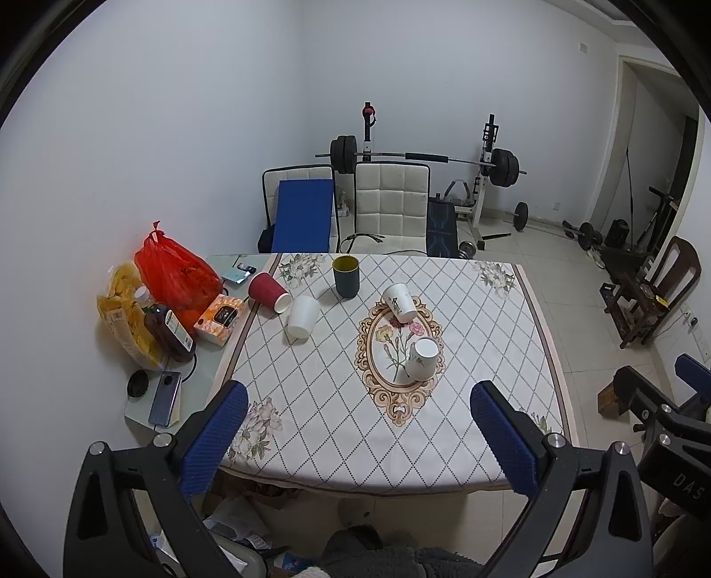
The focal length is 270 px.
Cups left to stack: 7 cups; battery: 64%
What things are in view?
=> Cups, a table, chairs, a barbell, bags, a phone and gripper arms
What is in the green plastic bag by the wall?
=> The knotted bag by the wall is red, not green; its contents can't be seen.
Camera-to-surface at 246,236 range (meters)? Format: JSON
=> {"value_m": 1.251}
What distance separates the plain white cup @ 302,317 from the camera (meters)? Format: JSON
=> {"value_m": 0.658}
camera to the dark green cup @ 345,276 distance pls
Answer in meters. Format: JSON
=> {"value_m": 0.710}
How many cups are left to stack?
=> 7 cups
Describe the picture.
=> Several cups sit on a cloth-covered table in a white-walled room, with chairs and a barbell behind it and black robot grippers in front.
